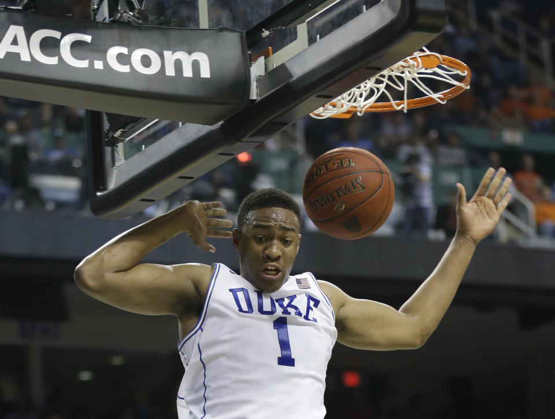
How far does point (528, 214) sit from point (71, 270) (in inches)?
186

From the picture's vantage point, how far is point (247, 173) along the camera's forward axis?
15797mm

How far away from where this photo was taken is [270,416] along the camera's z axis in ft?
16.4

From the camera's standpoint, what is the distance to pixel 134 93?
15.0 ft

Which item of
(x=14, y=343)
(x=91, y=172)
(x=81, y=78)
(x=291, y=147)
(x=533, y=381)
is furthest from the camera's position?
(x=533, y=381)

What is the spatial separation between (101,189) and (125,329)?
16.0m

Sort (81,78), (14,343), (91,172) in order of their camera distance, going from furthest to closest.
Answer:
1. (14,343)
2. (91,172)
3. (81,78)

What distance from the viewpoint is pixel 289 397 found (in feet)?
16.7

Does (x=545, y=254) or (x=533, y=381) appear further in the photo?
(x=533, y=381)

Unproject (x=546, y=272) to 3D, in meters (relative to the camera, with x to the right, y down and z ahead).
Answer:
(2.72, 0.64, 17.45)

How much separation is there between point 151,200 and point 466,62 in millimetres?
17290

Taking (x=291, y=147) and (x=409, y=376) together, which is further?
(x=409, y=376)

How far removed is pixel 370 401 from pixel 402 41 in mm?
21100

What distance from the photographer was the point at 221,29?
489 centimetres

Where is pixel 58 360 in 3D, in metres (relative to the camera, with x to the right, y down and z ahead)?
(-2.88, 1.98, 22.67)

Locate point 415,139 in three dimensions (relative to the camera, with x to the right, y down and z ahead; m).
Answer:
(1.46, -0.74, 18.25)

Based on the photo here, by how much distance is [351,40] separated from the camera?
4379mm

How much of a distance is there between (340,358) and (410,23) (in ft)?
68.5

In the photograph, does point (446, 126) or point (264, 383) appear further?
point (446, 126)

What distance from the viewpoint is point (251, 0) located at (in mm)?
5207

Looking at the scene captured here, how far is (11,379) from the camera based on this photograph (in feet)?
71.1

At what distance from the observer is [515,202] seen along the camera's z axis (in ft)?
56.6

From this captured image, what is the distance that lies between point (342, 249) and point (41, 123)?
10.3ft
